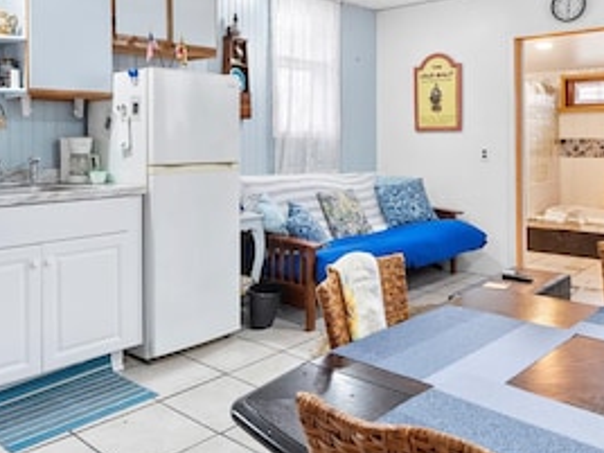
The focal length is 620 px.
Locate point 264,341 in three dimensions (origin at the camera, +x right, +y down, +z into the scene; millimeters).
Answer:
(-235, 679, 3901)

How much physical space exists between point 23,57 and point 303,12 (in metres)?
2.63

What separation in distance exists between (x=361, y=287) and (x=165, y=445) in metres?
1.38

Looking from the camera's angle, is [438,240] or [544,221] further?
[544,221]

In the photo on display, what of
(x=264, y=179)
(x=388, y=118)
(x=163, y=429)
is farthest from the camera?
(x=388, y=118)

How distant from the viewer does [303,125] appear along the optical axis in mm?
5292

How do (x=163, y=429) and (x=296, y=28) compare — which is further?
(x=296, y=28)

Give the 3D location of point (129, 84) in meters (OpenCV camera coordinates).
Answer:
(-0.96, -0.80, 3.34)

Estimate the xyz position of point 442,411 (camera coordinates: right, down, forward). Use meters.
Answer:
(0.25, 0.32, 1.15)

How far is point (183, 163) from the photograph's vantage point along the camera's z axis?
3.48 m

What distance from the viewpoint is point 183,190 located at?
11.4 feet

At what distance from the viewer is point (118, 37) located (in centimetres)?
363

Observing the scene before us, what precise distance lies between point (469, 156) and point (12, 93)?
3863 mm

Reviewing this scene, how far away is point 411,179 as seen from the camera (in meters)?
5.72

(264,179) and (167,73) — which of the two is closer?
(167,73)

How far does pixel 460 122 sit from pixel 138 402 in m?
3.85

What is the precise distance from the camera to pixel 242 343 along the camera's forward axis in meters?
3.84

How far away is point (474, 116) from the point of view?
18.1 feet

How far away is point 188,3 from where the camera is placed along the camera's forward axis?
13.1 feet

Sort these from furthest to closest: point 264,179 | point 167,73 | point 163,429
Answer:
point 264,179 > point 167,73 > point 163,429

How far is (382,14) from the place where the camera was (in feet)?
19.9

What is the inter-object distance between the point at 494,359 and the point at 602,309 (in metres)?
0.57

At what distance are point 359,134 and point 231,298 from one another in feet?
8.98
